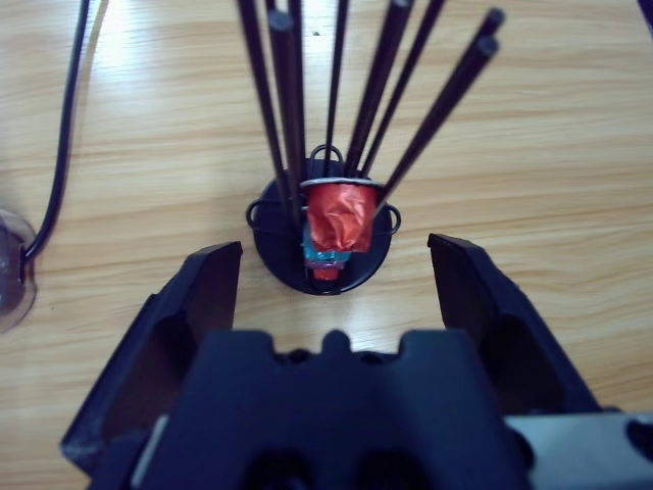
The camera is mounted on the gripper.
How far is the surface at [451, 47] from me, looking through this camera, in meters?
~0.288 meters
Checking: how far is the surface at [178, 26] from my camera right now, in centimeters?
~26.6 centimeters
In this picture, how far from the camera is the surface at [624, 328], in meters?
~0.258 meters
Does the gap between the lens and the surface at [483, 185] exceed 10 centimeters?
yes
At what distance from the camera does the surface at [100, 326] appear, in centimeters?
~22.0 centimeters
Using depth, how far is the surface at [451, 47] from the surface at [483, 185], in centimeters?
~14.0 centimeters
